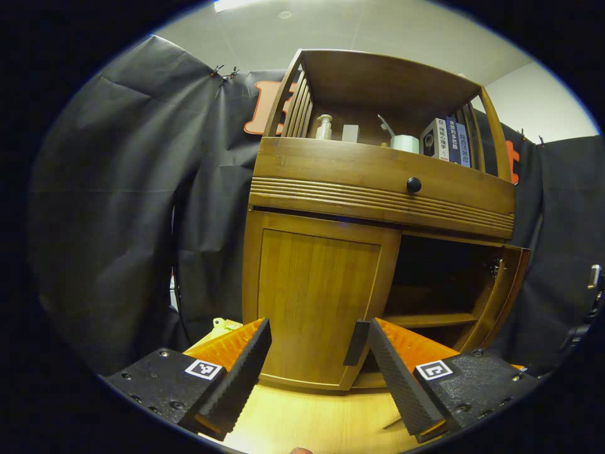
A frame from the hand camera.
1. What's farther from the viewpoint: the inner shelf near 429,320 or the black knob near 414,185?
inner shelf
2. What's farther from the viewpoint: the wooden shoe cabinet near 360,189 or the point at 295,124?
point at 295,124
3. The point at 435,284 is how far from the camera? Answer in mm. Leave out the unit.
542
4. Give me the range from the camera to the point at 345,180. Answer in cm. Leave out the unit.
32.5
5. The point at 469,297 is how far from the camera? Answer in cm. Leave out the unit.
37.4
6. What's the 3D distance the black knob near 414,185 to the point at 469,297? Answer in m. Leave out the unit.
0.406
